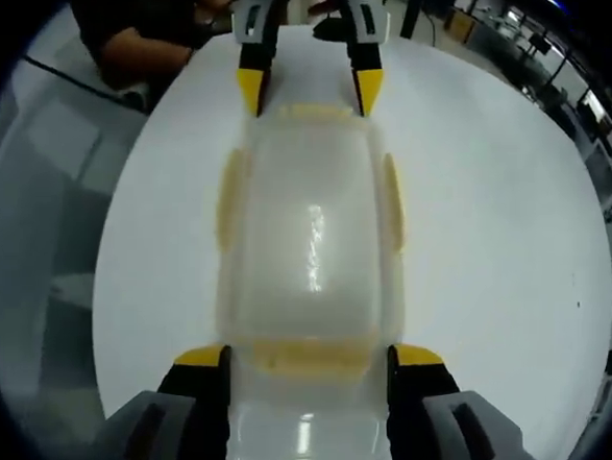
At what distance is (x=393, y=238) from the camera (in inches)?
5.47

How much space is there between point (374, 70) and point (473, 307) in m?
0.19

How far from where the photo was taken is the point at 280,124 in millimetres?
173

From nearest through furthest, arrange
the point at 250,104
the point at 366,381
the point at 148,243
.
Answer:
the point at 366,381, the point at 148,243, the point at 250,104

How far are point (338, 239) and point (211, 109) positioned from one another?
181 mm

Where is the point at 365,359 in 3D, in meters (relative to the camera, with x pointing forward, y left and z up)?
(0.113, -0.036, -0.078)

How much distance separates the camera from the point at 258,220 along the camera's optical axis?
0.14 m

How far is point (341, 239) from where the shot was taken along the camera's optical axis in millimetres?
139

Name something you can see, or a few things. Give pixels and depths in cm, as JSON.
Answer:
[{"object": "end latch", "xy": [310, 356], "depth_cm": 11.5}]

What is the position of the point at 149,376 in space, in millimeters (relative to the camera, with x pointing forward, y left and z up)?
(104, 116, -106)

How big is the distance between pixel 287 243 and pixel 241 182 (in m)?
0.06

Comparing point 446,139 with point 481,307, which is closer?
point 481,307

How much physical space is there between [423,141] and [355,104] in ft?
0.24

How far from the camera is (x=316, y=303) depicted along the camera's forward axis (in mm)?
126

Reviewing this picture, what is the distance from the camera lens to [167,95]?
0.671 ft

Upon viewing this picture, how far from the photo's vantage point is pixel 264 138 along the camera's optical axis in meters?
0.17

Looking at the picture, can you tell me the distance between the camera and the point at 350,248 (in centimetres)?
13.7
